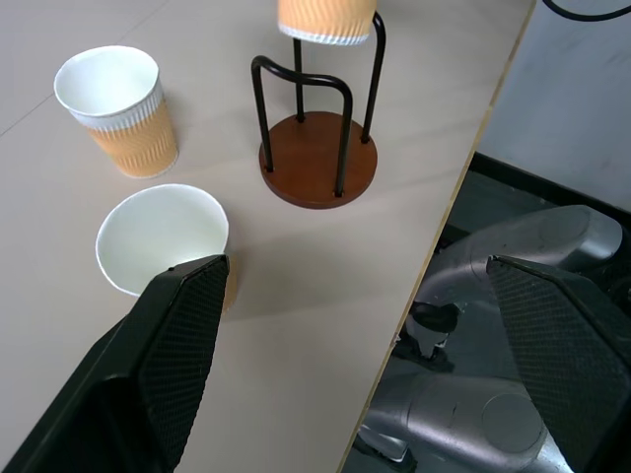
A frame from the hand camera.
distance camera to the surface at [482, 419] (millimeters): 368
depth of the surface at [100, 37] (millimeters): 433
the surface at [379, 253] distance to camera (millimeters): 312
depth reading for the surface at [147, 219] (millimeters): 245
distance the surface at [482, 419] to the surface at [100, 37] (millimeters): 570
est. distance the surface at [333, 439] to the surface at [16, 318] (millimeters): 247
the surface at [16, 318] depth value (millimeters): 286
